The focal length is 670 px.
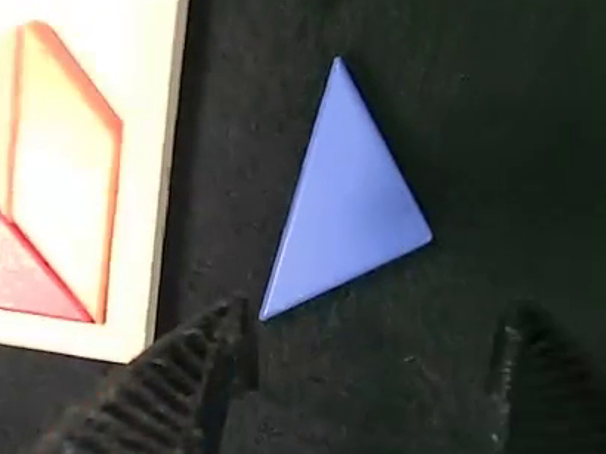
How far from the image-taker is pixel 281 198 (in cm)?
16.9

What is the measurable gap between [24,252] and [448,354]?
0.363 feet

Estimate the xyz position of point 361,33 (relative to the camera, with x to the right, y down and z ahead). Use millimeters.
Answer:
(14, -45, 157)

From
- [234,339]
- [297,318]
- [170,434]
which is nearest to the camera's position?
[170,434]

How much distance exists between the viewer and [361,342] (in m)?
0.176

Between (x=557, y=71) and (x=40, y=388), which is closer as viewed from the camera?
(x=557, y=71)

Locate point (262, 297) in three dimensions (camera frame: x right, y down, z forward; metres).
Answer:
(-0.011, 0.019, 0.175)

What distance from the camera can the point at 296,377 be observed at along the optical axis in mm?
180

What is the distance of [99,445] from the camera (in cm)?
9.0

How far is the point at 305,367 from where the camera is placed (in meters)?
0.179

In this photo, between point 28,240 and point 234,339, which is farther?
point 28,240

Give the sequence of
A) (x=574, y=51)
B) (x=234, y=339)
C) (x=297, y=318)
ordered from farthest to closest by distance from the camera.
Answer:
(x=297, y=318) > (x=574, y=51) > (x=234, y=339)

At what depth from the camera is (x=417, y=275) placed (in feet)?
0.560

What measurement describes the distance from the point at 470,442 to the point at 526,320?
0.243 ft

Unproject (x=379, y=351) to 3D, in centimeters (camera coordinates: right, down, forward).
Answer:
(2.0, 3.3, 17.7)

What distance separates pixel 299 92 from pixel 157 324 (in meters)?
0.072

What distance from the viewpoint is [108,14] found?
15.6 cm

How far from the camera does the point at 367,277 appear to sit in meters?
0.172

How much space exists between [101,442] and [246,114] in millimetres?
93

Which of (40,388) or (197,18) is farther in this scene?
(40,388)

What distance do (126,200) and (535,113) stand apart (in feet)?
0.328

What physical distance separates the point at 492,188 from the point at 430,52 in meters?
0.036

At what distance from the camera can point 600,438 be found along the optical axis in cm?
9.2
